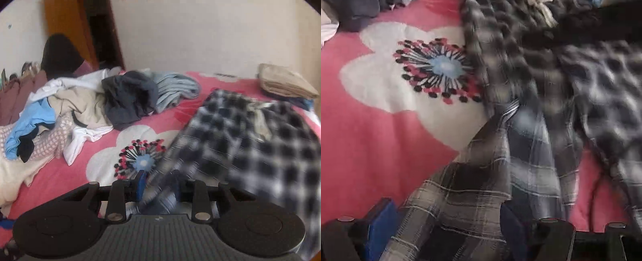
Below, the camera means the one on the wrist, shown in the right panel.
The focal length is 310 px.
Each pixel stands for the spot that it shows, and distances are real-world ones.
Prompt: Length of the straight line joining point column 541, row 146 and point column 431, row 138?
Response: ~10.6 centimetres

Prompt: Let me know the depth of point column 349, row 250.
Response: ~7.6 centimetres

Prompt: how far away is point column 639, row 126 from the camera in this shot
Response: ~36.7 centimetres

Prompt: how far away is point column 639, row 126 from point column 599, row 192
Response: ~14.0 centimetres

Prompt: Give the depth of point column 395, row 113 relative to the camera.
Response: ~28.2 centimetres

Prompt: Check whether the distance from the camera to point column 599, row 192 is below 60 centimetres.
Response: yes

